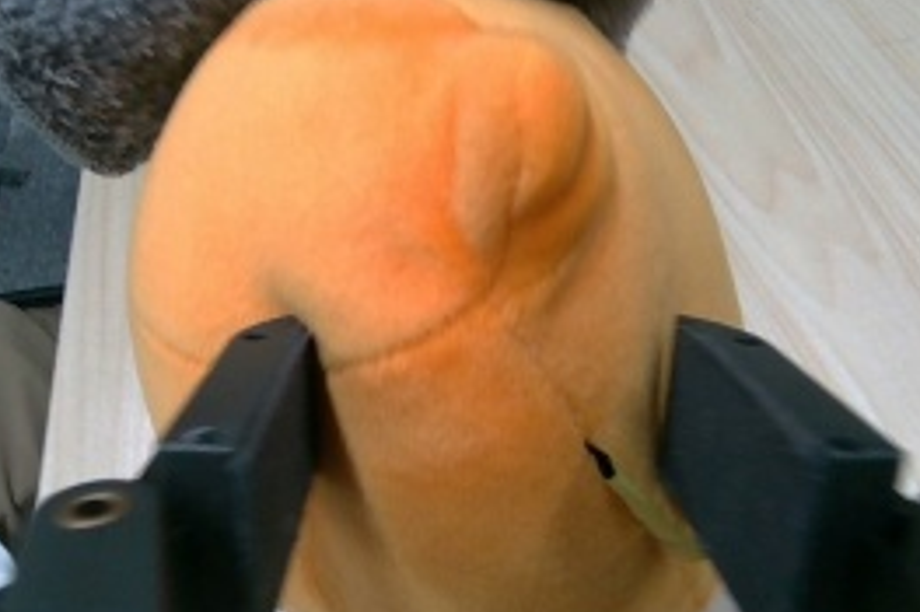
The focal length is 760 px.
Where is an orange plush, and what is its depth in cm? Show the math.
Position in the image: (425, 187)
Endpoints: (131, 305), (668, 347)
Apparent span = √((668 − 131)² + (347 − 305)²) = 539 px
Physical span ≈ 7.6 cm
Distance from the camera = focal length × physical span / apparent span = 760 × 7.6 / 539 = 10.7 cm
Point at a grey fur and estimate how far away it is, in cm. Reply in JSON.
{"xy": [92, 26], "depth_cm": 14.4}
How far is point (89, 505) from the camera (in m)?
0.066
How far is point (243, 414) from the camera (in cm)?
7.3
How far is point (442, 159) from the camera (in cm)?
9.8
